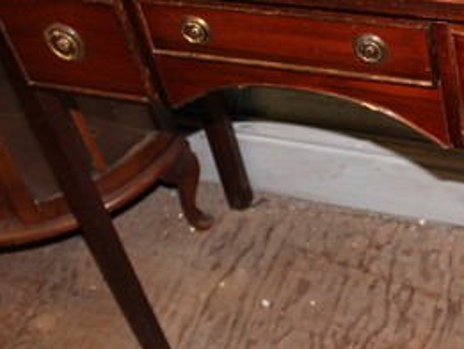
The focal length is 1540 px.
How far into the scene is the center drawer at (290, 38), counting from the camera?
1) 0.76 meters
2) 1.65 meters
2
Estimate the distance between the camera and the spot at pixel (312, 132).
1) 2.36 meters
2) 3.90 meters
1
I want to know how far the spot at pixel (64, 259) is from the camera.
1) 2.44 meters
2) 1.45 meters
1
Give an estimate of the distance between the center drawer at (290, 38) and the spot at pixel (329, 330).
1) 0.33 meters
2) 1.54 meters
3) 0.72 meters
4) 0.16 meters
3
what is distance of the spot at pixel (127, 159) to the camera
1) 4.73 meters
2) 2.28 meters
2
